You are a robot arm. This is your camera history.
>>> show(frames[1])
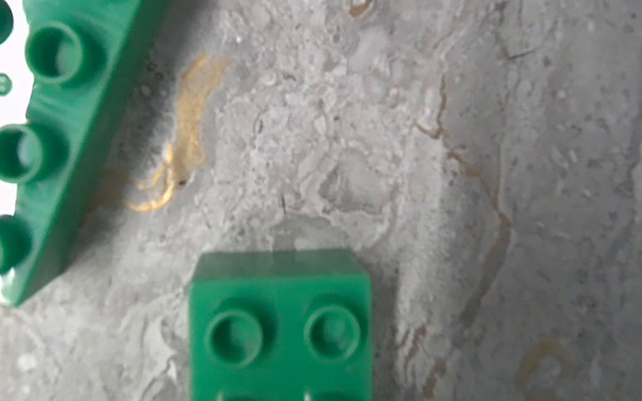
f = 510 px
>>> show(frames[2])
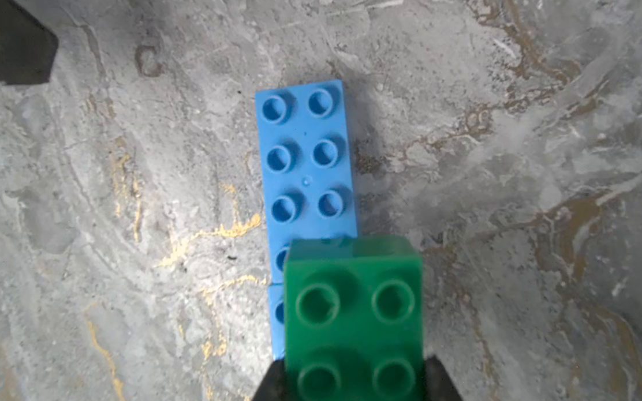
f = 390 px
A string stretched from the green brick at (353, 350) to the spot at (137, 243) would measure 114 millimetres.
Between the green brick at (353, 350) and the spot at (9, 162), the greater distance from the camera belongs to the spot at (9, 162).
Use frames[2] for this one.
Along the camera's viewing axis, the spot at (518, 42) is 137 millimetres out.
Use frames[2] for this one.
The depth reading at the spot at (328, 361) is 86 millimetres.
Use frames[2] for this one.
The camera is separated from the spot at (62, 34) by 167 millimetres.
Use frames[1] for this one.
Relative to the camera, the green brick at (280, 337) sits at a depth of 88 millimetres.
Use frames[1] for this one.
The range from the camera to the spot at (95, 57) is 79 millimetres.
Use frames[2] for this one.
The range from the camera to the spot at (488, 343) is 146 millimetres.
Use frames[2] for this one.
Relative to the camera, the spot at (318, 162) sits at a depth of 132 millimetres.
